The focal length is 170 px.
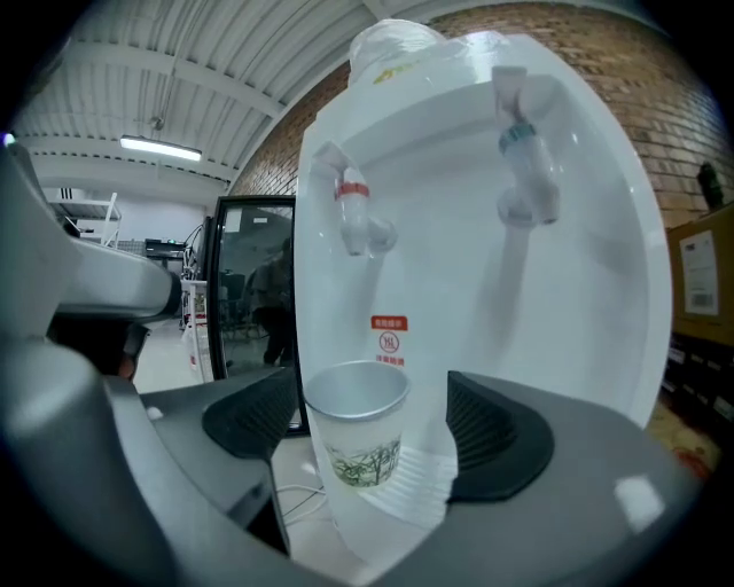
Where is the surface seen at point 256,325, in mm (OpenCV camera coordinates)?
(-439, 136, 608)

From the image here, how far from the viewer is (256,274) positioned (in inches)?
24.08

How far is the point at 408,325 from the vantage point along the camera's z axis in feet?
0.44

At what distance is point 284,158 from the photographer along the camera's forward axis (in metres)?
1.04

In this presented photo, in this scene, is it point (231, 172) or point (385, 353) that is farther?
point (231, 172)

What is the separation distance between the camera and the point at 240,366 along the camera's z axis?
57.9 cm

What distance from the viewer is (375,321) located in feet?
0.50

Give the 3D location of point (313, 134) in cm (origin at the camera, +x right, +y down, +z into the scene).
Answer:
(-6.6, -19.1, 16.4)

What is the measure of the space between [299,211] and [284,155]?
1404 millimetres

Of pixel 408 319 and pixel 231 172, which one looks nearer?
pixel 408 319

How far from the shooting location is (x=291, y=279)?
653 mm

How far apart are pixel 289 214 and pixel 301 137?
82.6 cm

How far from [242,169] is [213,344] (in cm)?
262.7

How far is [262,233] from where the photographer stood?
2.028 ft

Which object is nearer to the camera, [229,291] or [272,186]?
[229,291]

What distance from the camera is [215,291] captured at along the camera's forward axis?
54.7cm

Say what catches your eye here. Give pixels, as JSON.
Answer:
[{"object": "cup", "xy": [356, 438]}, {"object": "drip tray", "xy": [421, 487]}]

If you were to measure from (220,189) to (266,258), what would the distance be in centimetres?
335.0
